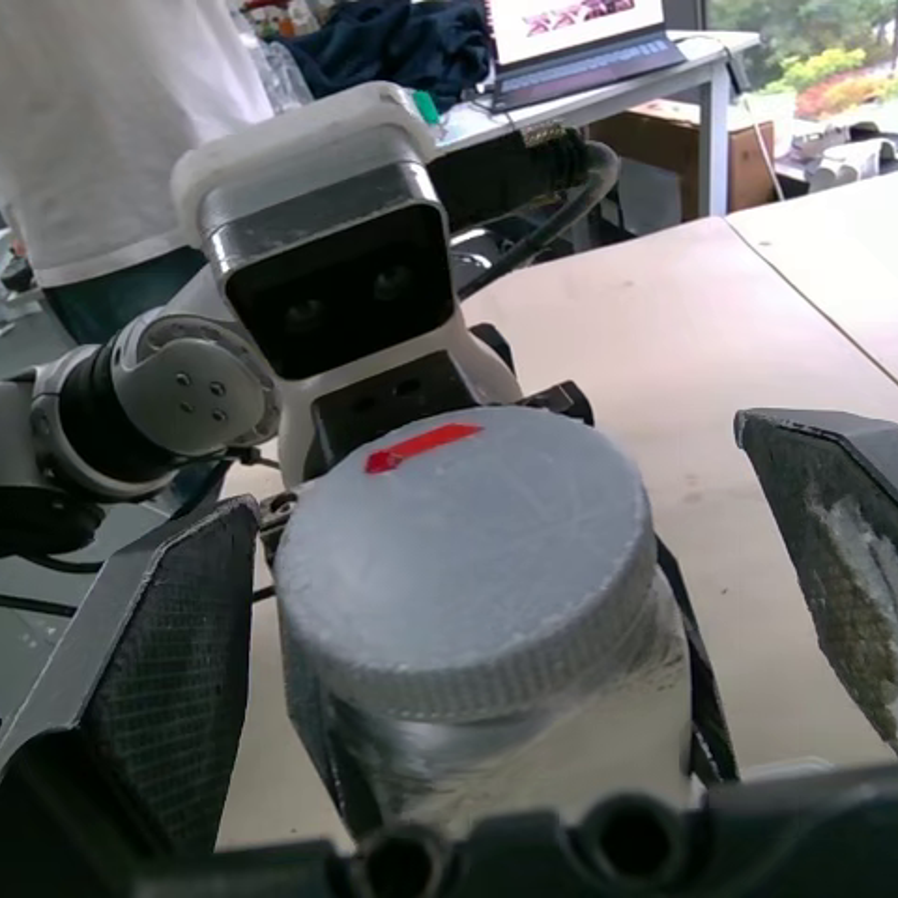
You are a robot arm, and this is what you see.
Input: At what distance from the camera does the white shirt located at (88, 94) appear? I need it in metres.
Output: Around 0.895 metres.
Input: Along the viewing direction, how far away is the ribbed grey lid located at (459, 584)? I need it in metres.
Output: Depth: 0.080 metres.
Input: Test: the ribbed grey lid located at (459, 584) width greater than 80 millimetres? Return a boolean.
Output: False
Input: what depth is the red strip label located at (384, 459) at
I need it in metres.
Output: Estimated at 0.103 metres.
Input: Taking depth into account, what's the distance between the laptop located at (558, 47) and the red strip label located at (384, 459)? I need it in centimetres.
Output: Just about 141.8 centimetres.
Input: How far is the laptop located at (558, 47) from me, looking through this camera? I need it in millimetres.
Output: Maybe 1303 millimetres.
